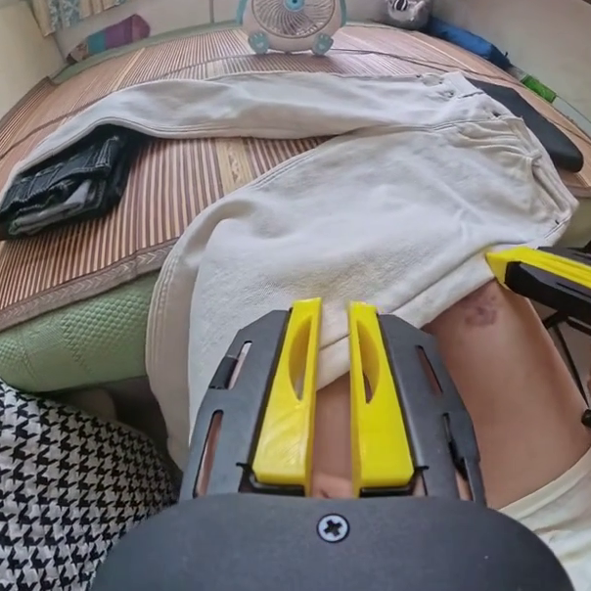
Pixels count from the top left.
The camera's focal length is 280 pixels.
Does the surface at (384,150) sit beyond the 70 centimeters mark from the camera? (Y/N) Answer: N
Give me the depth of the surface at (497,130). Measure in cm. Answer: 47.4 centimeters
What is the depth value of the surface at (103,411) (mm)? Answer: 560 millimeters
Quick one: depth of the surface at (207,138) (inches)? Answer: 20.0 inches
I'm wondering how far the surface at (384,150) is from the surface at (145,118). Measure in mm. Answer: 497 millimeters
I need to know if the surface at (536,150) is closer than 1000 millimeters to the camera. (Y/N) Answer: Y
